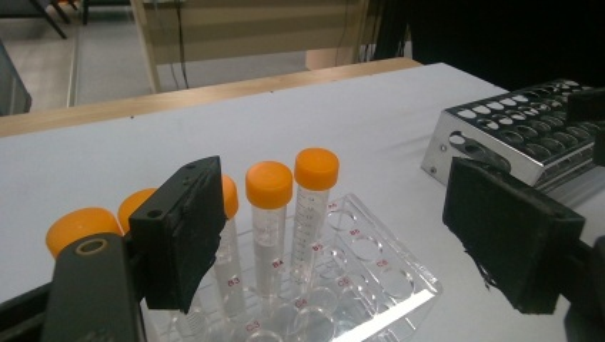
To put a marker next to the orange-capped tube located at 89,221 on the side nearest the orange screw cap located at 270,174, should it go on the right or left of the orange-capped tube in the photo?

right

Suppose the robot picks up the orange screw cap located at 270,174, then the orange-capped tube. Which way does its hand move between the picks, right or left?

left

